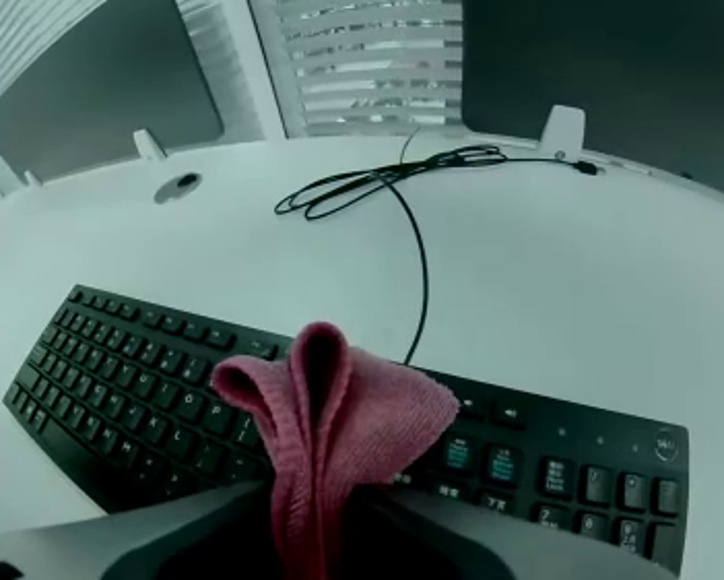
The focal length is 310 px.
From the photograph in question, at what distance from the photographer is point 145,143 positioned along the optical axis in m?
0.415

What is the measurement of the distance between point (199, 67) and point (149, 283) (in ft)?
0.967

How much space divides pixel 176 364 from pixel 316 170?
0.829 feet

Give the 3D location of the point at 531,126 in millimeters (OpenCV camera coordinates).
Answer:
(177, -169, 297)

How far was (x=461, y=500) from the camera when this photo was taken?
10.5 cm

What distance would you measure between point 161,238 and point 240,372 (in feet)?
0.850

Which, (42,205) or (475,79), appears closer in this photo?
(475,79)

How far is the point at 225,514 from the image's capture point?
0.207ft

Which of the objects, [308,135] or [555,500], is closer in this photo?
[555,500]

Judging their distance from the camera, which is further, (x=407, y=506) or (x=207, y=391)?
(x=207, y=391)

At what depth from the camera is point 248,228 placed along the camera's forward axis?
271 millimetres

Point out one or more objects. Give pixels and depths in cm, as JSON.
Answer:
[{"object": "red cloth", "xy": [333, 413], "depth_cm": 9.0}]

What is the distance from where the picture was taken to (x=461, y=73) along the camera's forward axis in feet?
0.991

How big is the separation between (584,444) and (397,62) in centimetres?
37.7

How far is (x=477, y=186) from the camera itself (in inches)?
10.97

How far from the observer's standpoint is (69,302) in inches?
8.10

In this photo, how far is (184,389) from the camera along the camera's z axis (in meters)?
0.146

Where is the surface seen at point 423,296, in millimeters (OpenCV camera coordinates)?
(38, 4, 193)
